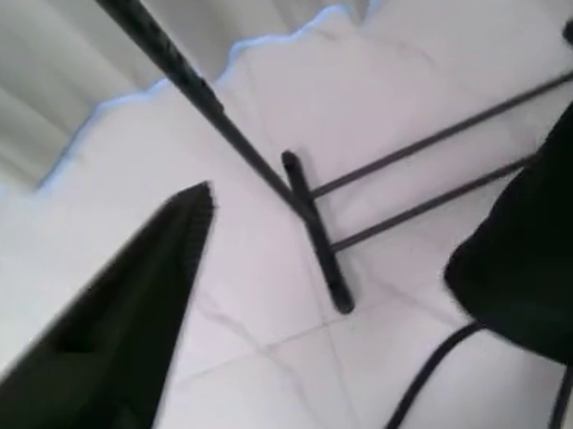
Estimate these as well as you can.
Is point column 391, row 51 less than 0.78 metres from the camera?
no
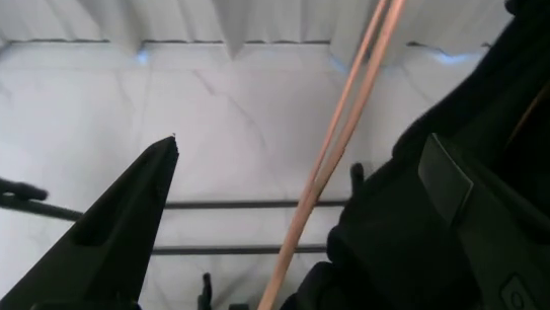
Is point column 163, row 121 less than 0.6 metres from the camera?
no
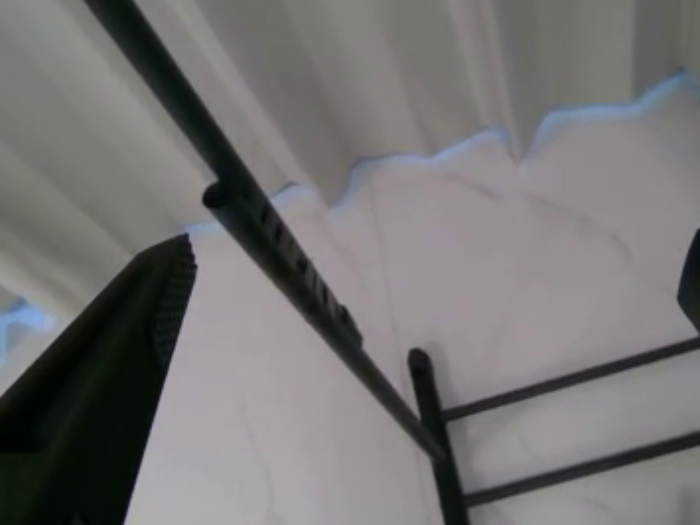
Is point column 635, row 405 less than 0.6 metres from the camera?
no
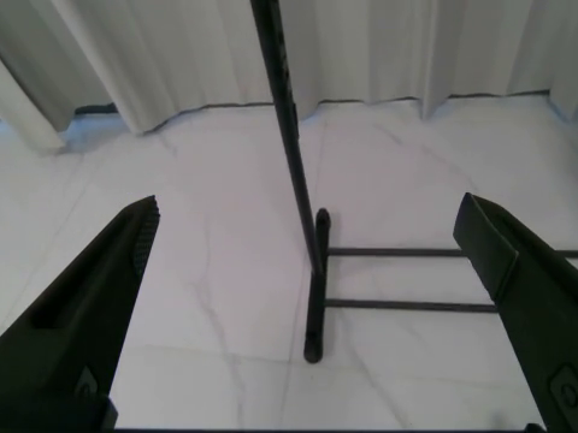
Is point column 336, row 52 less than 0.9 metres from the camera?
no
